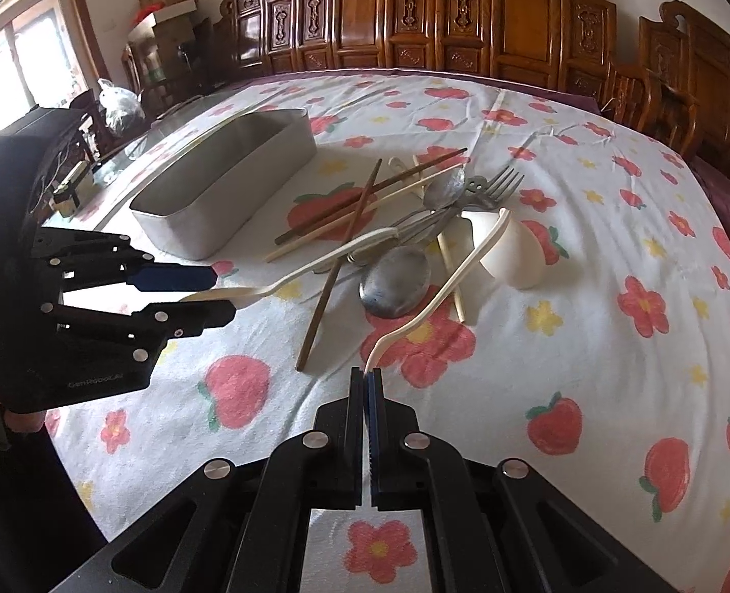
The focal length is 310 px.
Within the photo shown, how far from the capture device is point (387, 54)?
3.366 feet

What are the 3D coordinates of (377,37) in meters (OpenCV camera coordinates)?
(0.054, -1.093, 0.990)

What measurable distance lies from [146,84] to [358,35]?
131.0 centimetres

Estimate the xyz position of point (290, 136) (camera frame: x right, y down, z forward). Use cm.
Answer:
(-7.6, -16.6, 28.8)

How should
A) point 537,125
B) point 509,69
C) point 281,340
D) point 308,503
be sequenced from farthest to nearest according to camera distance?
point 509,69
point 537,125
point 281,340
point 308,503

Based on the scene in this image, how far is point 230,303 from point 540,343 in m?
0.184

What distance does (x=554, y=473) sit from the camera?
0.120m

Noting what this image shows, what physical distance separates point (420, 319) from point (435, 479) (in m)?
0.123

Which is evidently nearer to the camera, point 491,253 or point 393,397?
point 393,397

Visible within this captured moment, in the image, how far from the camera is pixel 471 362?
167 millimetres

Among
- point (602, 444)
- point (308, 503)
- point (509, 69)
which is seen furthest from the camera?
point (509, 69)

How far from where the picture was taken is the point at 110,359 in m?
0.094

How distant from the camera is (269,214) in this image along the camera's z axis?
10.90 inches

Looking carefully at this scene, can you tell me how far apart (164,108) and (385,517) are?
79.82 inches

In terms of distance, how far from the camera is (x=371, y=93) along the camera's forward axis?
476mm

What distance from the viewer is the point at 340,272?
219mm

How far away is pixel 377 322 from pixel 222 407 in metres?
0.109

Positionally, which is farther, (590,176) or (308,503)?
(590,176)

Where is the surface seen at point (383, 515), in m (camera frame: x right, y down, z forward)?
(0.009, 0.105, 0.124)

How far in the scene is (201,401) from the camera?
0.558ft

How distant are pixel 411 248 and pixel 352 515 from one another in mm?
164

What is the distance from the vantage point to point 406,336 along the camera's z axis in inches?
7.17
